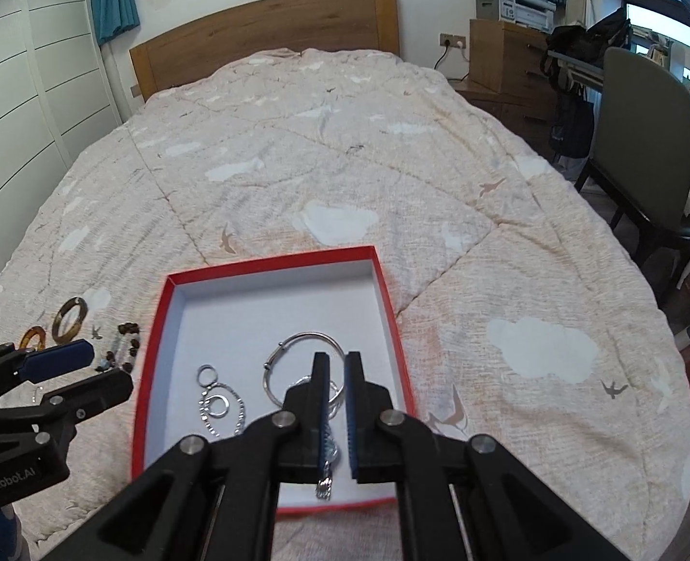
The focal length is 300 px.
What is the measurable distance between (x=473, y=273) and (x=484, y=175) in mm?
205

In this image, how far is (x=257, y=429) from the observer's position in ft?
0.235

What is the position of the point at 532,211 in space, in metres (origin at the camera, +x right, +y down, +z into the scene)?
(0.249, -0.092, 0.330)

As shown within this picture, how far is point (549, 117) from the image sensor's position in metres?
1.165

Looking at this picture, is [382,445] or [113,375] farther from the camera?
[113,375]

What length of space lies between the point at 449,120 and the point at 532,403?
58.5cm

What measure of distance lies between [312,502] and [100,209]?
2.161ft

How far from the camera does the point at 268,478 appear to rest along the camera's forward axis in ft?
0.183

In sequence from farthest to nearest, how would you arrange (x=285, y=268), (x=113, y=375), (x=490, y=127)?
1. (x=490, y=127)
2. (x=285, y=268)
3. (x=113, y=375)

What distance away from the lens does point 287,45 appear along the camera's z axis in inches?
47.57

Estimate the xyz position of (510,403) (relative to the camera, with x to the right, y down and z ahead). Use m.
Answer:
(0.124, 0.091, 0.184)

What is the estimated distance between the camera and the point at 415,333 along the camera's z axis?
9.49 inches

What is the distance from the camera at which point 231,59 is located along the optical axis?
48.12 inches

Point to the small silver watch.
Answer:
(328, 460)

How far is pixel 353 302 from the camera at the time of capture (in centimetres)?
26.9

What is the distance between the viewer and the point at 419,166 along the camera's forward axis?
42.5cm

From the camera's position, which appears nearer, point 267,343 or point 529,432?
point 529,432

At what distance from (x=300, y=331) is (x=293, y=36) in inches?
64.79
